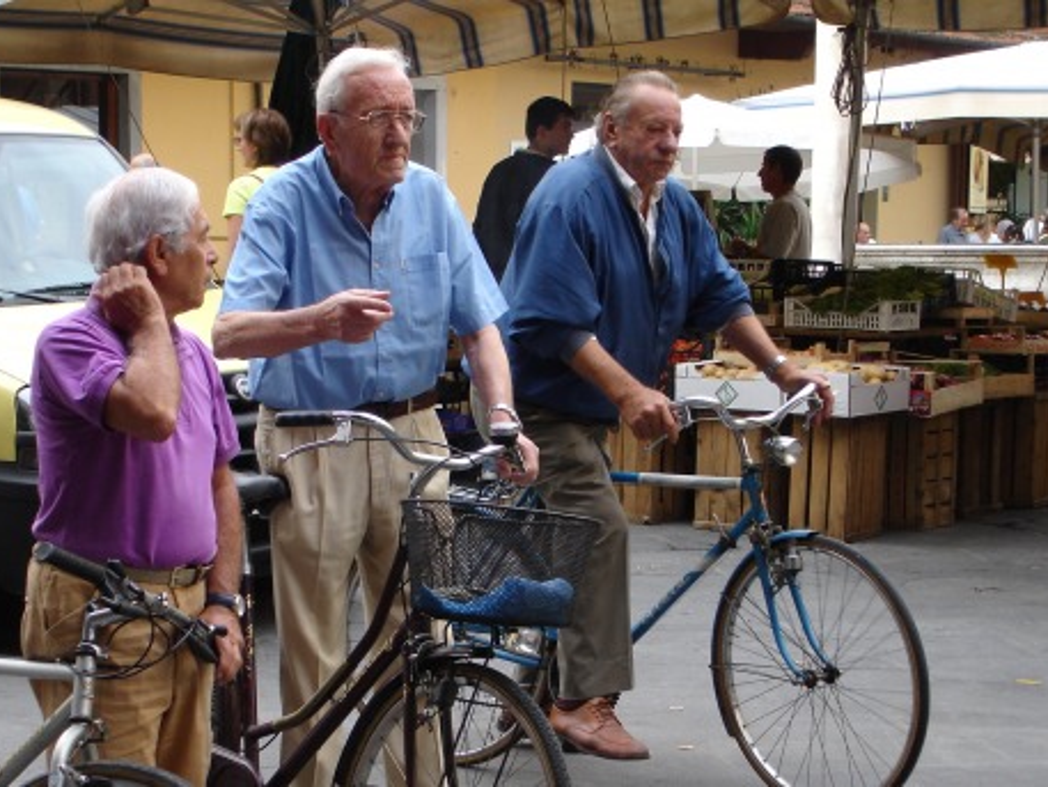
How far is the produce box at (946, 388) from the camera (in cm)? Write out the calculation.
Edges: (909, 389), (984, 389)
Actual size ~ 35.6 cm
Size in pixels = 984 - 909 = 75 px
Focal length ~ 2280 px
Distance = focal length * actual size / size in pixels = 2280 * 35.6 / 75 = 1082.2 cm
